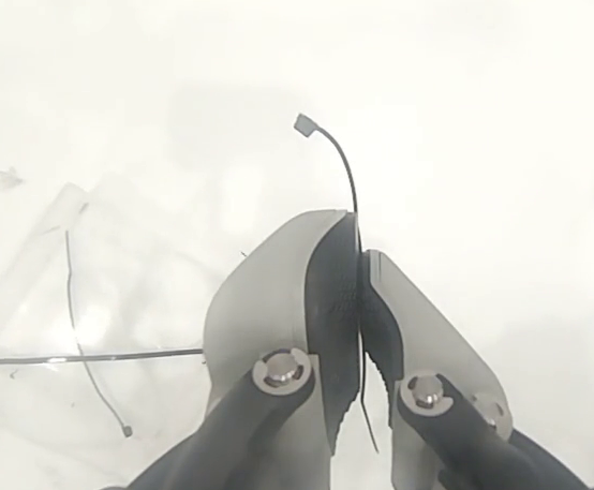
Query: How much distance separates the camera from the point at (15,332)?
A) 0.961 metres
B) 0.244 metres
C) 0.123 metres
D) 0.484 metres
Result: B
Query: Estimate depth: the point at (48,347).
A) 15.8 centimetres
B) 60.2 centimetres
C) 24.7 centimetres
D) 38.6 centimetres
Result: C
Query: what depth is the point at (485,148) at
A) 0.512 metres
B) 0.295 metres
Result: B
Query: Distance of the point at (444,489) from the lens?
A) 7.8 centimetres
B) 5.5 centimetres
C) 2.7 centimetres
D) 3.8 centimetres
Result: A
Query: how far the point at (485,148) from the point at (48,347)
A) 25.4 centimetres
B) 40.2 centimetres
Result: A
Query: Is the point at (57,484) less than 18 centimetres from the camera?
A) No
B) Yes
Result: A
